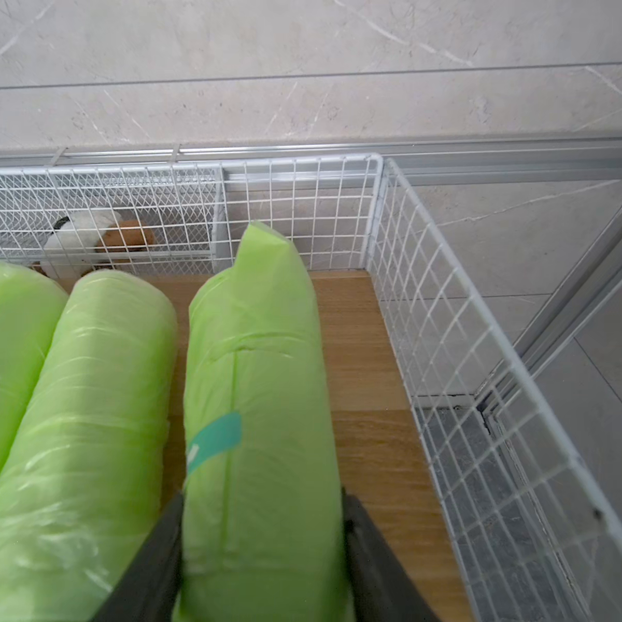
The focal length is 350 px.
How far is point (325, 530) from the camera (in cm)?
7.7
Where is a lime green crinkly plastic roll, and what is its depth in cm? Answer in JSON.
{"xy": [69, 514], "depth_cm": 9.6}
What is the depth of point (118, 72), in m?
0.280
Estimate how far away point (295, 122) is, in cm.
30.9
